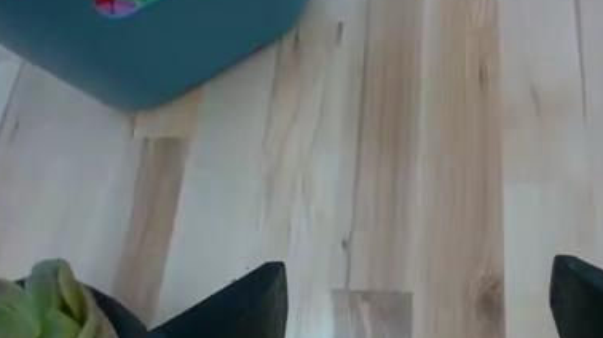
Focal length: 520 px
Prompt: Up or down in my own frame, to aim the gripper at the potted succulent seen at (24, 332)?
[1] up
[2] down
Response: 2

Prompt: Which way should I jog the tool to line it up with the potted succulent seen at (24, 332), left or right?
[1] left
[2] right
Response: 1

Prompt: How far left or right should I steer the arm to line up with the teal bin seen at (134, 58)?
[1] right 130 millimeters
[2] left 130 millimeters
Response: 2

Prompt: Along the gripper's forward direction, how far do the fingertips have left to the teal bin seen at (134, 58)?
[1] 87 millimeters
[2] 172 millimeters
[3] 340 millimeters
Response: 2

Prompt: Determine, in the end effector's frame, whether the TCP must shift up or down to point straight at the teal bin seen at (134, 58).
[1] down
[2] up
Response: 2

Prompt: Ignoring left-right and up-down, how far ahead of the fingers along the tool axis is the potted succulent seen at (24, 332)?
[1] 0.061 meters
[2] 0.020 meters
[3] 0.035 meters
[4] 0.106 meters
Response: 1

